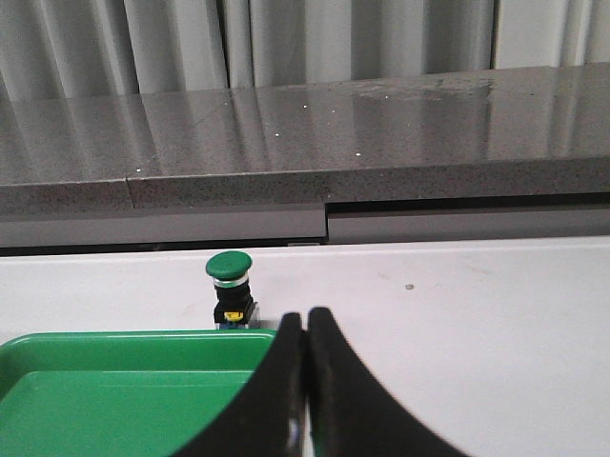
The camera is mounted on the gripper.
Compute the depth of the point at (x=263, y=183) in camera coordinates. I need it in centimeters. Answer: Approx. 52.7 centimeters
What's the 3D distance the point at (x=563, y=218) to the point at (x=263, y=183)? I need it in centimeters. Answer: Approx. 33.8 centimeters
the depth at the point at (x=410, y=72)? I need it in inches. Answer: Approx. 39.5 inches
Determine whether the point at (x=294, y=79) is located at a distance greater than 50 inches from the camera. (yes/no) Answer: No
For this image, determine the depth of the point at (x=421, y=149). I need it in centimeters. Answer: Approx. 55.2 centimeters
